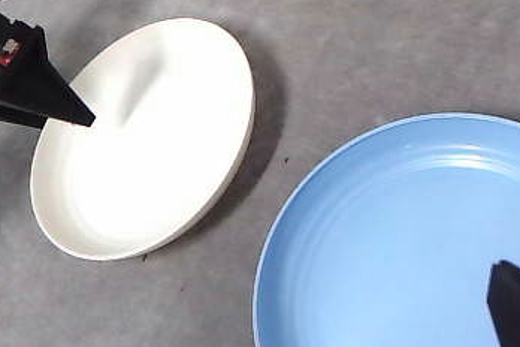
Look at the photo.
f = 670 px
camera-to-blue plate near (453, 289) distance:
14.0 in
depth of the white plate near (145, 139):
20.6 in
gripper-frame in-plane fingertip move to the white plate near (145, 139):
Left by 2.9 in, then down by 5.1 in
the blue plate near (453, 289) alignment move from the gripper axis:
Right by 4.4 in, then down by 5.4 in
